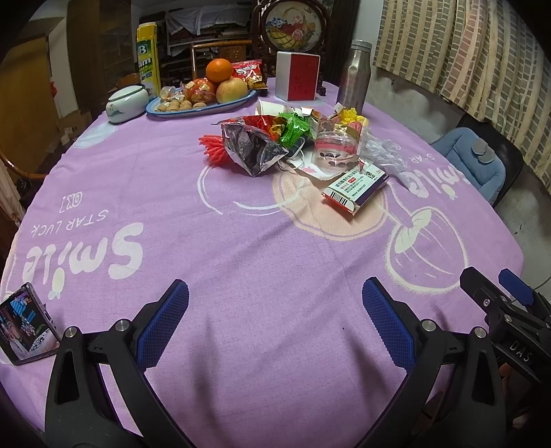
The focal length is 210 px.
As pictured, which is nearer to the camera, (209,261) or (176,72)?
(209,261)

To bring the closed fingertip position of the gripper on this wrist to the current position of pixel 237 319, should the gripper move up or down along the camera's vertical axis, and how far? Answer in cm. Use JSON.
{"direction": "down", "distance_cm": 4.0}

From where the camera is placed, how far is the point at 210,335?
0.14 metres

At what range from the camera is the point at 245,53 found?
1.05 meters

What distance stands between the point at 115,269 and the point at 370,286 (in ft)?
0.72

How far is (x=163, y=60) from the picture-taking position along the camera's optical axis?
2.30 metres

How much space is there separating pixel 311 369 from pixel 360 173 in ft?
0.77

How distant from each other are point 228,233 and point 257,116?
18.3cm

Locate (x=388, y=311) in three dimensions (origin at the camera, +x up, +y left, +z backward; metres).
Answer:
(-0.040, -0.050, -0.079)

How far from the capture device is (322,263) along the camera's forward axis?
18.6cm

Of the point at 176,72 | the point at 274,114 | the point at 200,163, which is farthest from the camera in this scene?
the point at 176,72

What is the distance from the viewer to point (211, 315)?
0.15 m

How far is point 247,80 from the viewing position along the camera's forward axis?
18.87 inches

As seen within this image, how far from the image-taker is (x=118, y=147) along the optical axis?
0.32 m

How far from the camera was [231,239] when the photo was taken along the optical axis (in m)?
0.20

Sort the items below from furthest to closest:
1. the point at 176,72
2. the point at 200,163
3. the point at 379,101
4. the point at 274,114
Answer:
the point at 176,72 → the point at 379,101 → the point at 274,114 → the point at 200,163

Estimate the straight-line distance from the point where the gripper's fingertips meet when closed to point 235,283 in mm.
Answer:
53

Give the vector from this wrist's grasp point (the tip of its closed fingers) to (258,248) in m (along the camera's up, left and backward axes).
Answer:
(0.010, 0.016, -0.062)

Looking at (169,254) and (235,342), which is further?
(169,254)

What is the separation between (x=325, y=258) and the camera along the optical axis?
0.622 feet

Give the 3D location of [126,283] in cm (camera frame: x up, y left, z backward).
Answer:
(-5.7, 13.9, -15.5)

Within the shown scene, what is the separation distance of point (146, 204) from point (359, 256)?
24.4 centimetres

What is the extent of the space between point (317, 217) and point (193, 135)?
27.5 centimetres

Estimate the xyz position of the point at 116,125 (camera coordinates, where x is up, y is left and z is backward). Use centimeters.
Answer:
(26.0, 43.2, -40.9)

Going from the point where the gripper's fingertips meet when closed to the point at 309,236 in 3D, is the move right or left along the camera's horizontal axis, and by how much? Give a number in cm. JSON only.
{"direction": "right", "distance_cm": 3.3}

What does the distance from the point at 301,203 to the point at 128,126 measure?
1.554 feet

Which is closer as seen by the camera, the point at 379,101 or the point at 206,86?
the point at 206,86
